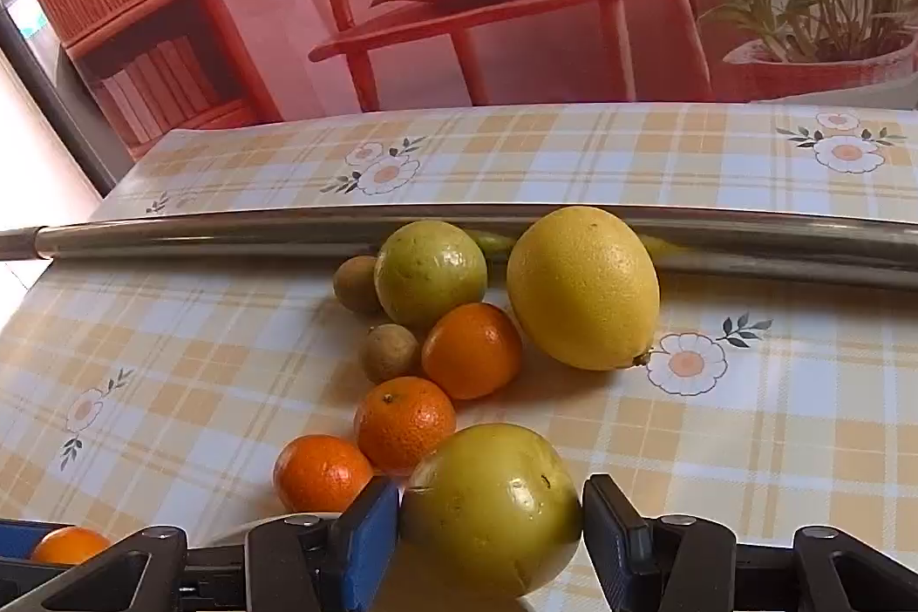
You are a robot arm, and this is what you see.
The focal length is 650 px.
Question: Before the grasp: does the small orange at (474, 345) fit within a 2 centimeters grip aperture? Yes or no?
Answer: No.

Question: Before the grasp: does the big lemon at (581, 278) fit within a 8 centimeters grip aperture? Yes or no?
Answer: Yes.

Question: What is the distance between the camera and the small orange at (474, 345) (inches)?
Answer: 9.4 inches.

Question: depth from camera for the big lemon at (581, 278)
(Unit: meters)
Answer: 0.219 meters.

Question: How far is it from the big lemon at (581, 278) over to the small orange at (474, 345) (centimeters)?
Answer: 4.7 centimeters.

